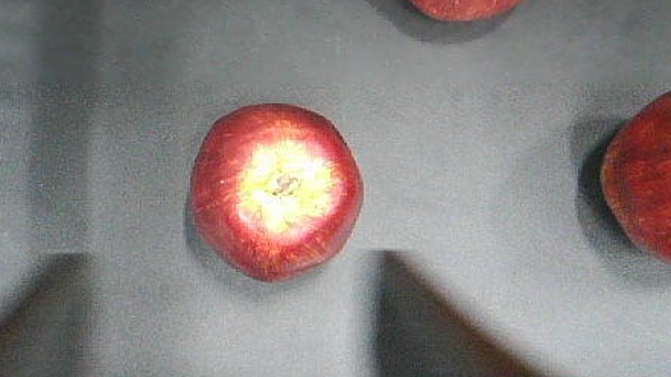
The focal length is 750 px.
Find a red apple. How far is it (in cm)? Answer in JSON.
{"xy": [277, 187], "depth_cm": 29.0}
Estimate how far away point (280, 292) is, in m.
0.35
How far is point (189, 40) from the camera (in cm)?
38.6
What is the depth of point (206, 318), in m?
0.35
